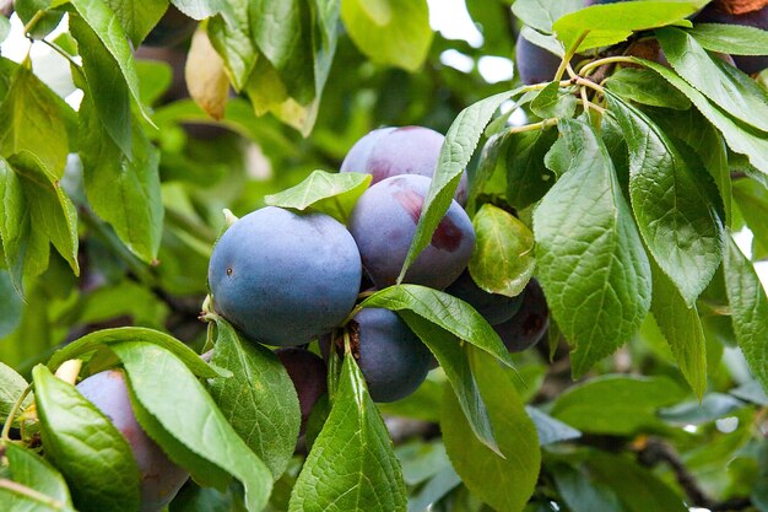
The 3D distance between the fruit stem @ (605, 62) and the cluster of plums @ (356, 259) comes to four inches.
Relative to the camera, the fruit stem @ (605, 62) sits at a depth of eighteen inches.
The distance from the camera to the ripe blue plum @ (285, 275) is sixteen inches.
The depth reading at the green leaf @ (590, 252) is fifteen inches.
